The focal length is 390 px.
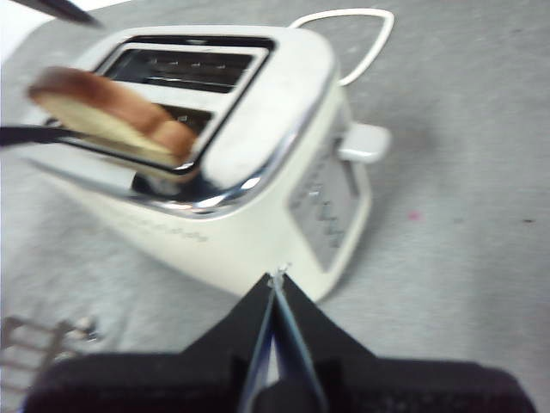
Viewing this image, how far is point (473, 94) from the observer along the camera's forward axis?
1.352 feet

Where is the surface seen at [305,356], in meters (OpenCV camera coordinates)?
(0.005, 0.032, 0.081)

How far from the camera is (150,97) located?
27.3 cm

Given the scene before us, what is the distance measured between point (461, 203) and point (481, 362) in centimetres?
13.6

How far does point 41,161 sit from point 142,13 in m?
0.651

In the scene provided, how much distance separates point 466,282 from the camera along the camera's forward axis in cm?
31.5

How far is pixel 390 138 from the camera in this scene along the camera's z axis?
1.381 feet

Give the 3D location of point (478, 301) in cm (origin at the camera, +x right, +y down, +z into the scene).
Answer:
(15.3, 7.5, 30.4)

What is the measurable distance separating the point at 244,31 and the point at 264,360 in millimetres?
243

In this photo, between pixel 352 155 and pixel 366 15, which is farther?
pixel 366 15

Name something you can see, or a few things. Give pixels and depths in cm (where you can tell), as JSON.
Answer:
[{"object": "white cable", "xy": [378, 42]}, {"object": "button", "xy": [366, 142], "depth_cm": 25.5}]

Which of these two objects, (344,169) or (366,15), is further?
(366,15)

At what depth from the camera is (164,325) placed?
38.5cm

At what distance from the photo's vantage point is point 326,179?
0.258 m

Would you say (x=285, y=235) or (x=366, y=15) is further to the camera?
(x=366, y=15)

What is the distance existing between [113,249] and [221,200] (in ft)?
1.030

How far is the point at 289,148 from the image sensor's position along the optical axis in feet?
0.702

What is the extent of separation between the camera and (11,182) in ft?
2.021
